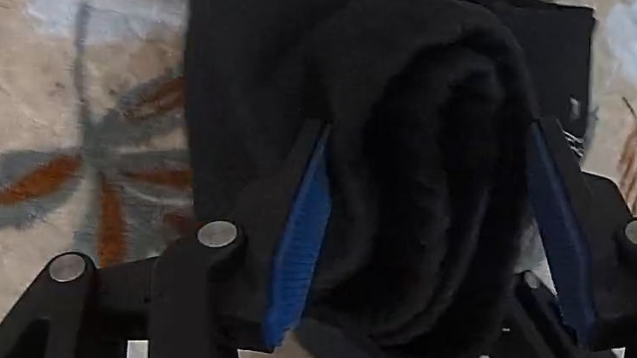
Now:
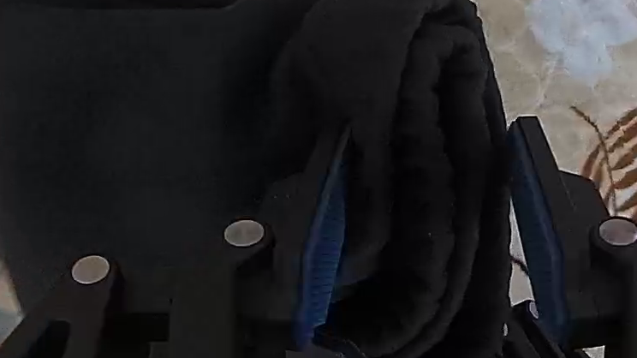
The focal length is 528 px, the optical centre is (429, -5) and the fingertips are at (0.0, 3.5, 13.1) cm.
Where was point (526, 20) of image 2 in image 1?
[603, 30]
